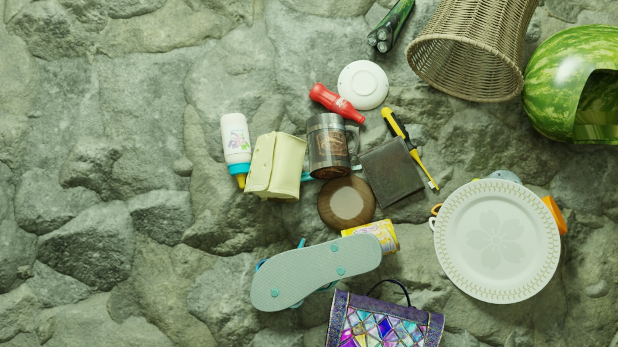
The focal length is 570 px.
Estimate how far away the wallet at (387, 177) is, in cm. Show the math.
Endpoints: (376, 146), (403, 199)
Physical size ~ 11.6 cm
Apparent size = sqrt((403 - 376)**2 + (199 - 146)**2) = 59 px
Distance from the camera = focal length * physical size / apparent size = 570 * 11.6 / 59 = 112.1 cm
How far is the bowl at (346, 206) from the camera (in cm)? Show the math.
Endpoints: (317, 202), (376, 202)
Physical size ~ 11.5 cm
Apparent size = 376 - 317 = 59 px
Distance from the camera = focal length * physical size / apparent size = 570 * 11.5 / 59 = 111.1 cm
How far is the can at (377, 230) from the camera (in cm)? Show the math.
Endpoints: (341, 236), (392, 222)
Physical size ~ 10.0 cm
Apparent size = sqrt((392 - 341)**2 + (236 - 222)**2) = 53 px
Distance from the camera = focal length * physical size / apparent size = 570 * 10.0 / 53 = 107.5 cm
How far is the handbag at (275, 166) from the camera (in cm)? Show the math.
Endpoints: (280, 131), (270, 199)
Physical size ~ 12.8 cm
Apparent size = sqrt((280 - 270)**2 + (199 - 131)**2) = 69 px
Distance from the camera = focal length * physical size / apparent size = 570 * 12.8 / 69 = 105.7 cm
